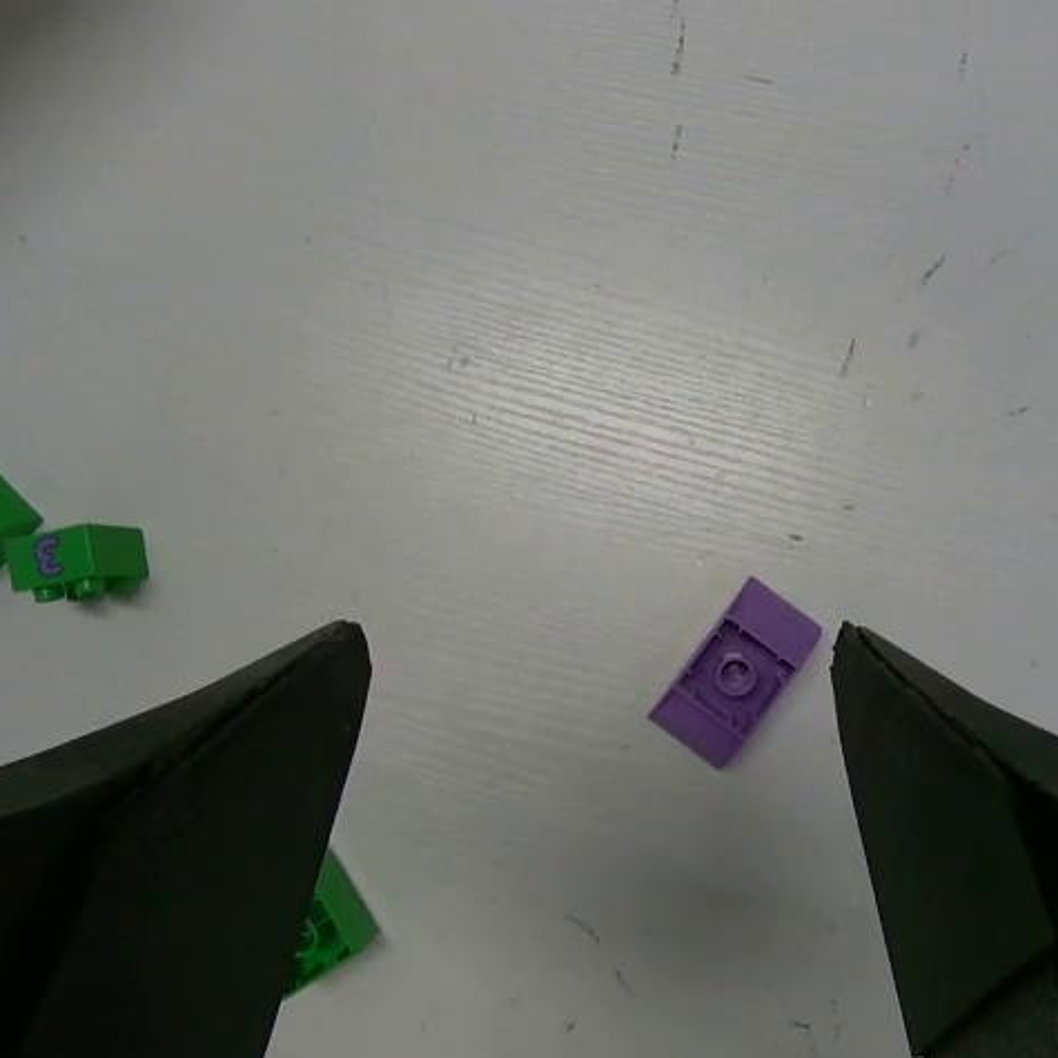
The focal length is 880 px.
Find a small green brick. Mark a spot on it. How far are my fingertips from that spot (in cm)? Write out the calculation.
Where the fingertips would meet: at (598, 645), depth ≈ 14.9 cm
Small green brick: at (83, 562), depth ≈ 30.4 cm
Forward = object depth − fingertip depth = 30.4 − 14.9 = 15.5 cm
Right of the fingertips ≈ -18.8 cm
Down from the fingertips ≈ -1.1 cm
Total distance = √(forward² + right² + down²) = √(15.5² + (-18.8)² + (-1.1)²) = 24.4 cm
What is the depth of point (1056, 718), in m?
0.307
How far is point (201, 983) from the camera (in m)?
0.094
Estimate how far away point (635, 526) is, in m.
0.321
